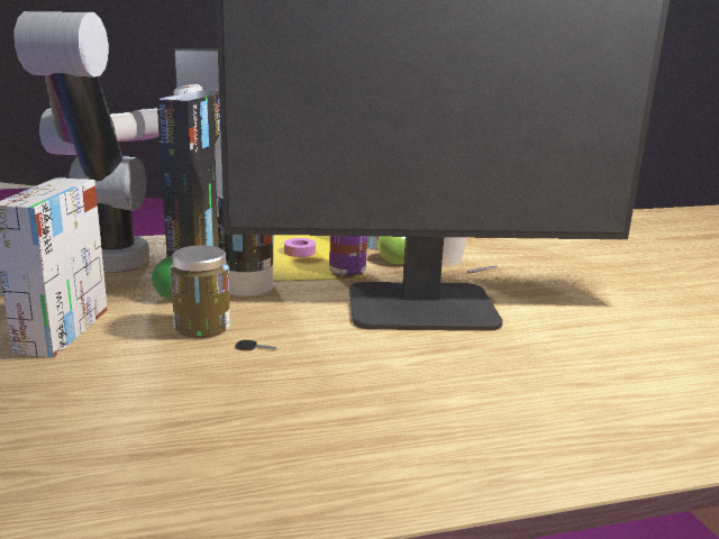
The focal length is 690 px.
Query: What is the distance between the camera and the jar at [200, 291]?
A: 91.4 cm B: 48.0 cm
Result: A
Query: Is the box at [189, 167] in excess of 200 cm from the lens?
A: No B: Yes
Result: A
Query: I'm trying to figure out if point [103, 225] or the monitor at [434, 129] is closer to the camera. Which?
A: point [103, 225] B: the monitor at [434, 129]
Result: B
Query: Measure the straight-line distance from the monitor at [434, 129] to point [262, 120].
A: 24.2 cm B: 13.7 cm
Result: A
